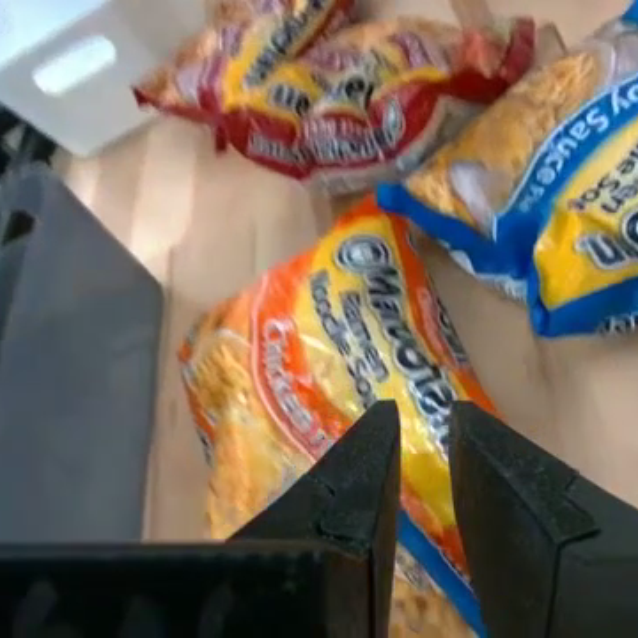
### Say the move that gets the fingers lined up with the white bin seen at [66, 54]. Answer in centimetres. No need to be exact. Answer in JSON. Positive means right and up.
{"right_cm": -20, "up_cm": 9}

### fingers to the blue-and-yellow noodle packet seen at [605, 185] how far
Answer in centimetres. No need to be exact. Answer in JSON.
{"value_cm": 13}

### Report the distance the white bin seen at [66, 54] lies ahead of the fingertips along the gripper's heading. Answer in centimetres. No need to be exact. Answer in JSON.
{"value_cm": 29}

